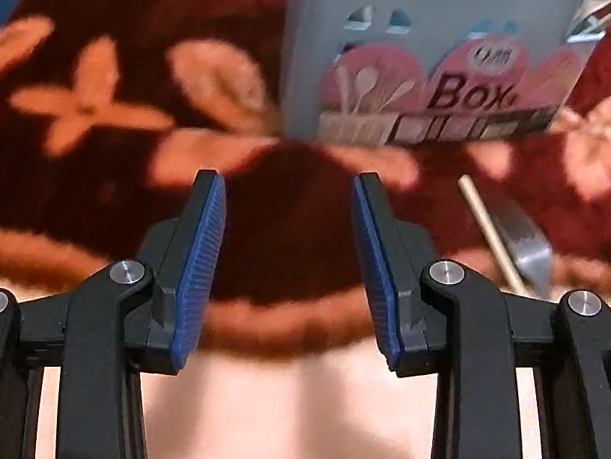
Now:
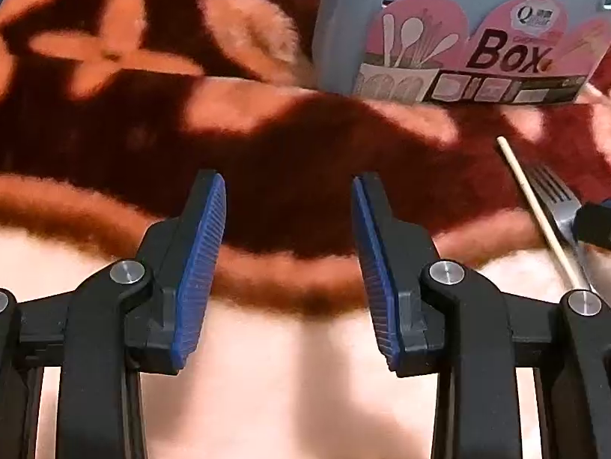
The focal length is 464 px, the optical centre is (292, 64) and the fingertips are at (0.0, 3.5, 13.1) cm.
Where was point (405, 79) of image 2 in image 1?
[366, 124]
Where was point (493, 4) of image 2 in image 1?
[448, 49]
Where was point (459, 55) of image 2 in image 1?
[418, 99]
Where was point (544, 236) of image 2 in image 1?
[505, 275]
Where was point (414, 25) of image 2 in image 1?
[368, 75]
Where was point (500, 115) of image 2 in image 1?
[466, 152]
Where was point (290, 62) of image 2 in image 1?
[258, 109]
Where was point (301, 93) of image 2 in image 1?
[263, 143]
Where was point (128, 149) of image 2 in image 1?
[100, 203]
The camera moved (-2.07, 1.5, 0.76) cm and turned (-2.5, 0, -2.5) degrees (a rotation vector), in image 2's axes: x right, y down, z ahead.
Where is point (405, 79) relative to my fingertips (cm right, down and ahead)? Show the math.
Same point in image 1: (366, 124)
Lens distortion: small
Without the rotation = (366, 124) rotated by (2.5, 0, 2.5) degrees = (363, 107)
Parallax in x = 363 − 405 = -42 px
Pixels from centre = 363 − 292 = 71 px
Depth = (focal length × move right − pixels from centre × move ahead) ÷ parallax = (464 × (-2.07) − 71 × 0.76) ÷ (-42) = (-960.48 − 53.96) ÷ (-42) = -1014.44 ÷ (-42) = 24.2 cm
Right of the camera = (x − centre x) × depth ÷ focal length = (405 − 292) × 24.2 ÷ 464 = 5.9 cm
Down from the camera = (y − centre y) × depth ÷ focal length = (79 − 64) × 24.2 ÷ 464 = 0.8 cm
From the fingertips = (right, down, depth) − fingertips = (5.9, 0.8, 24.2) − (0.0, 3.5, 13.1) = (5.9, -2.7, 11.1) cm
Would the fingertips close on that exact spot? no
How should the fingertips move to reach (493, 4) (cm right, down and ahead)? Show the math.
Same point in image 1: (448, 49)
Lens distortion: too large to triangulate
Estimated depth ≈ 20.6 cm
Right of the camera ≈ 9.6 cm
Down from the camera ≈ -2.8 cm
From the fingertips = (right, down, depth) − fingertips = (9.6, -2.8, 20.6) − (0.0, 3.5, 13.1) = (9.6, -6.3, 7.5) cm
Would the fingertips close on that exact spot? no
